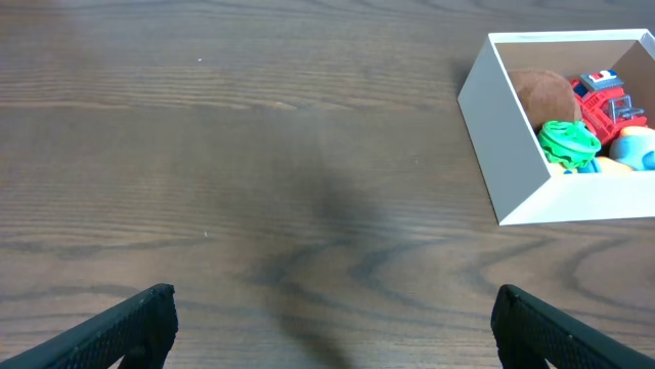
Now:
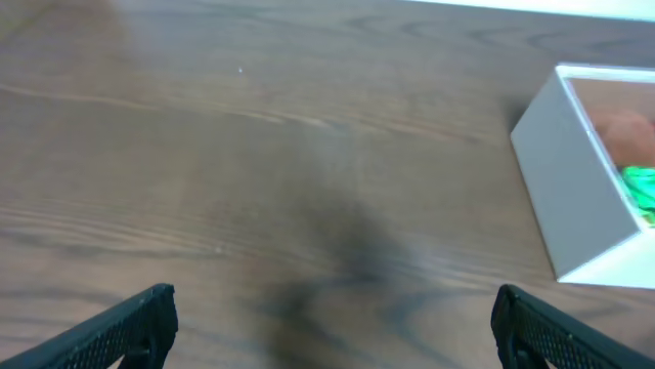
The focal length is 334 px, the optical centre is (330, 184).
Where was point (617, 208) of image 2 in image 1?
[536, 160]
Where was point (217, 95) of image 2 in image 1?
[181, 88]
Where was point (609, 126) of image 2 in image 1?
[535, 86]
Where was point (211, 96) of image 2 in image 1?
[175, 90]
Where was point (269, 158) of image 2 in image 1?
[240, 144]
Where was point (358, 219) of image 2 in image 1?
[327, 192]
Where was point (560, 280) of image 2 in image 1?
[501, 223]
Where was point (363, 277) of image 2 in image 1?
[336, 241]
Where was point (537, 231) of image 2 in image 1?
[483, 183]
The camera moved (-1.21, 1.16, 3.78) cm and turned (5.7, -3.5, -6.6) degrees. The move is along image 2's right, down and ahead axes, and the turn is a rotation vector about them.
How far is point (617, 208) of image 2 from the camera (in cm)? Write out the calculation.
Match in image 1: (536, 160)
Lens distortion: small
Without the rotation = (536, 160) rotated by (-5.7, 3.5, 6.6) degrees = (565, 219)
Disparity in x = 565 - 617 = -52 px
Pixels from centre = 565 - 330 = 235 px
Depth = (focal length * move right - pixels from centre * move ahead) / disparity = (334 * (-1.21) - 235 * 3.78) / (-52) = (-404.14 - 888.3) / (-52) = -1292.44 / (-52) = 24.9 cm
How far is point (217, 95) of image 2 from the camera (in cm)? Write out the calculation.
Match in image 1: (181, 88)
Lens distortion: small
Without the rotation = (181, 88) rotated by (-5.7, 3.5, 6.6) degrees = (218, 110)
Disparity in y = 110 - 95 = 15 px
Pixels from centre = 110 - 184 = -74 px
Depth = (focal length * move down - pixels from centre * move ahead) / disparity = (334 * 1.16 - (-74) * 3.78) / 15 = (387.44 - (-279.72)) / 15 = 667.16 / 15 = 44.5 cm
